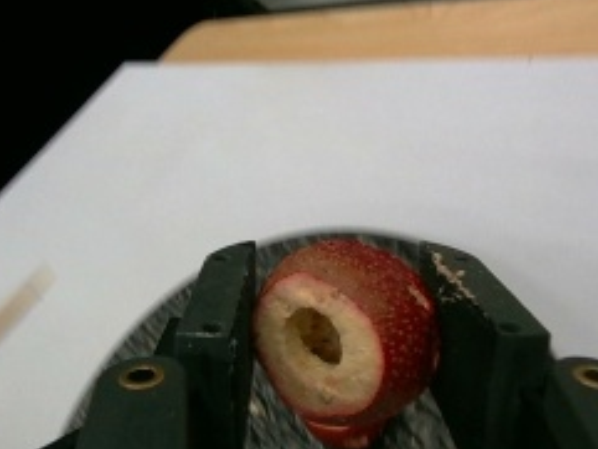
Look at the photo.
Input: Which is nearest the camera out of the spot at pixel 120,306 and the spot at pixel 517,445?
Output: spot at pixel 517,445
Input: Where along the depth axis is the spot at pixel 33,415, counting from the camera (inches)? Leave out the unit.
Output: 11
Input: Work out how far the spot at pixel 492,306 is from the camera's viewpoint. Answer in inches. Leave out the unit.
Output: 3
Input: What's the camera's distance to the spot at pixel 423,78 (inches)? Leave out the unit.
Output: 13
